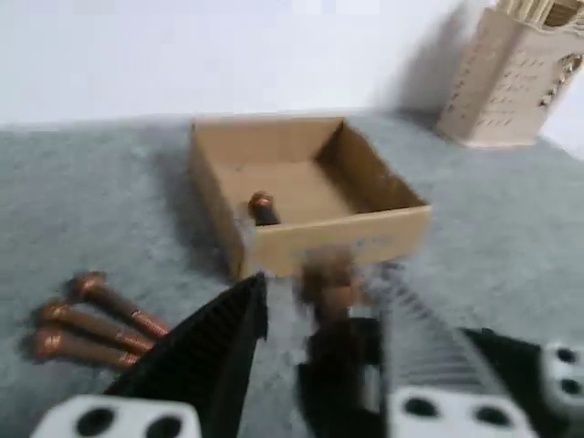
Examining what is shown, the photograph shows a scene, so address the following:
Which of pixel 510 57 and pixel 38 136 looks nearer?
pixel 38 136

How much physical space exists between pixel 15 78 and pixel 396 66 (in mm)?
457

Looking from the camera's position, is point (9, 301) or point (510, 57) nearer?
point (9, 301)

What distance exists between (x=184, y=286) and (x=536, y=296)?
0.248 metres

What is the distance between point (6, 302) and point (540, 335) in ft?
1.067

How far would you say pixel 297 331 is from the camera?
0.242m

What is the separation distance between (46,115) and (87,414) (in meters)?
0.419

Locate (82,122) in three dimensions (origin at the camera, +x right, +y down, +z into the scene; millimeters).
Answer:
(-183, -84, 361)

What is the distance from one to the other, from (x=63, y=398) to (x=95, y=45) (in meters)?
0.332

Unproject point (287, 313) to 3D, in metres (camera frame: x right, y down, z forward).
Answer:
(-0.003, 0.057, 0.250)

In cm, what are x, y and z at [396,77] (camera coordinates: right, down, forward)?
(14.9, -20.3, 59.2)

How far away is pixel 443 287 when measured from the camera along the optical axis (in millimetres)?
290

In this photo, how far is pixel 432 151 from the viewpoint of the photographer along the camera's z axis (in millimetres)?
434

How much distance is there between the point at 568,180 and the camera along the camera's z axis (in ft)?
1.445

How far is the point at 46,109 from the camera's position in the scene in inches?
16.02

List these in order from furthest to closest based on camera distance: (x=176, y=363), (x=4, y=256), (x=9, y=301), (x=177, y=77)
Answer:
(x=177, y=77), (x=4, y=256), (x=9, y=301), (x=176, y=363)

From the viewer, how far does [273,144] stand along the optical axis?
1.263ft

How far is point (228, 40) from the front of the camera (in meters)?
0.454

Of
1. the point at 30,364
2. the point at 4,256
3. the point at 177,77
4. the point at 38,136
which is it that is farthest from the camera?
the point at 177,77

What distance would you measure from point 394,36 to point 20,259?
0.500 metres

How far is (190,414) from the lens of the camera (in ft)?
0.237

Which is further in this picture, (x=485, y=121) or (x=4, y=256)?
(x=485, y=121)

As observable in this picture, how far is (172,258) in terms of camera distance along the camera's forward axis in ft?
0.870
